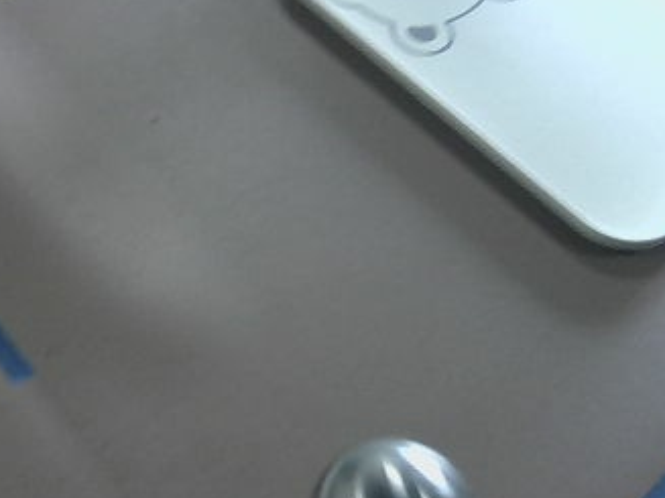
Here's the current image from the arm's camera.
The spot at pixel (661, 49) lies at roughly 53 centimeters from the camera.
The spot at pixel (238, 183) lies at roughly 45 centimeters from the camera.
The spot at pixel (371, 185) lies at roughly 46 centimeters from the camera.
The spot at pixel (143, 230) lies at roughly 43 centimeters from the camera.
The spot at pixel (468, 466) lies at roughly 39 centimeters from the camera.
